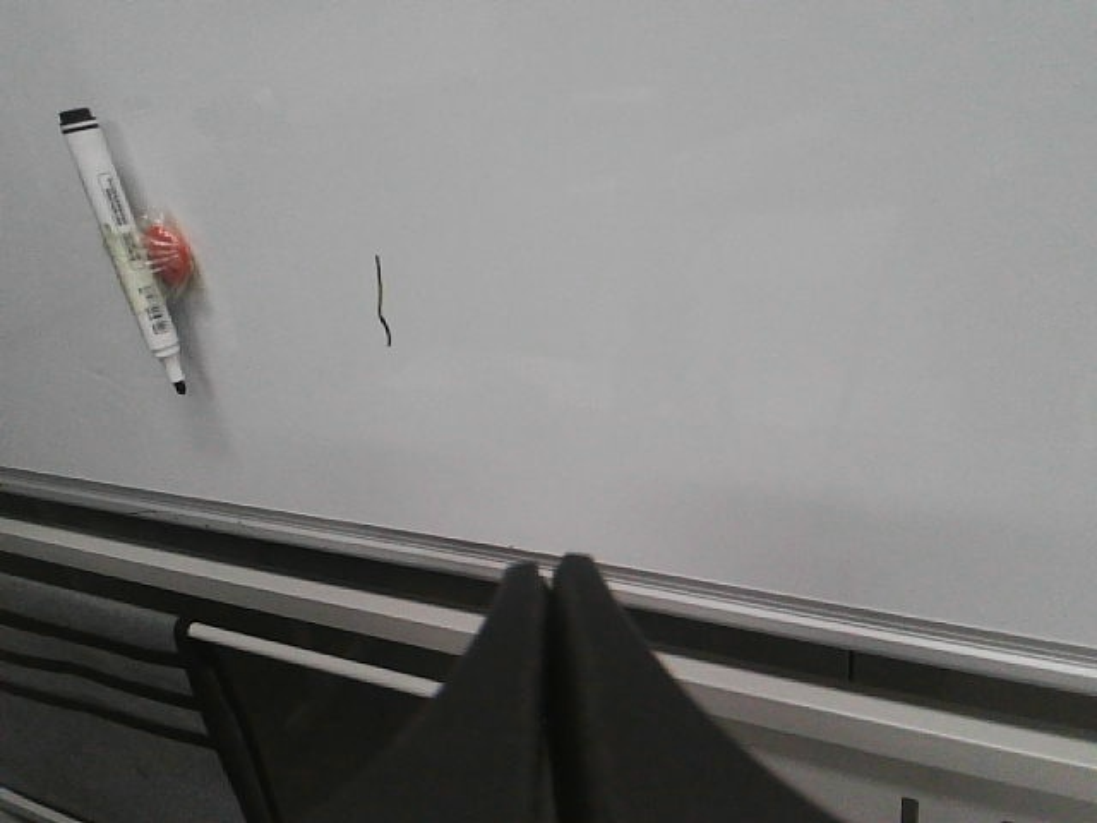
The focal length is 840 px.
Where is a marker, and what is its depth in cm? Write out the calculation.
Position in the image: (81, 129)
Opposite edges: (73, 109), (182, 393)
Size in the image = √((182 − 73)² + (393 − 109)²) = 304 px
Physical size ≈ 13.8 cm
Distance from the camera = focal length × physical size ÷ size in the image = 840 × 13.8 ÷ 304 = 38.1 cm
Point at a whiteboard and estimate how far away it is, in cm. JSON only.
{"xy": [741, 283], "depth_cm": 30.2}
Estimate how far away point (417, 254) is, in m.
0.353
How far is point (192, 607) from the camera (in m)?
0.565
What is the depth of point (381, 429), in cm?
40.7
